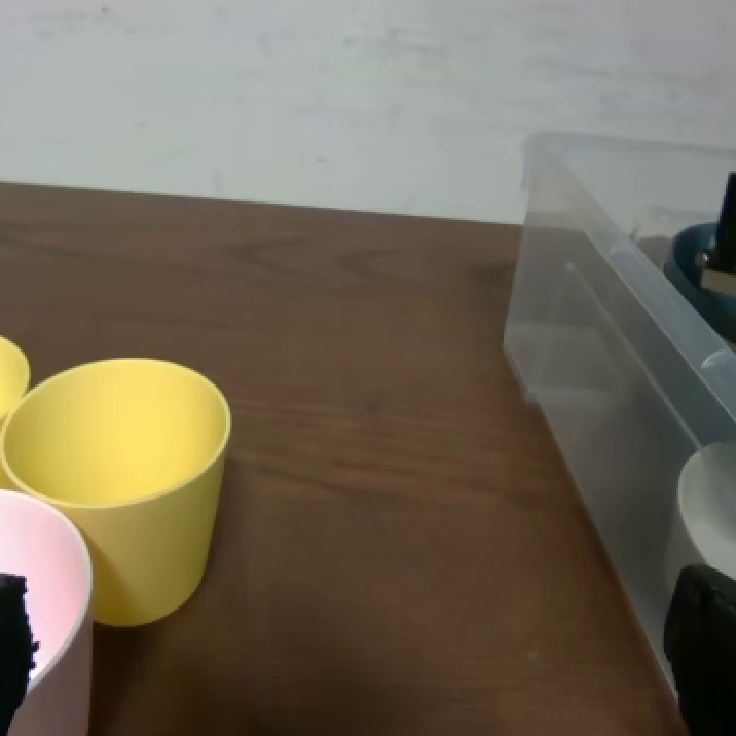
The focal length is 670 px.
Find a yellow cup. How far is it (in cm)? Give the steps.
Position in the image: (118, 430)
Endpoints: (76, 368), (200, 576)
Size in pixels = √((200 - 76)² + (576 - 368)²) = 242 px
Actual size ≈ 9.5 cm
Distance = focal length · actual size / size in pixels = 670 · 9.5 / 242 = 26.3 cm
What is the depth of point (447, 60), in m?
0.538
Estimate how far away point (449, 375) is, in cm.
42.2
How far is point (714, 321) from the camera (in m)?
0.321
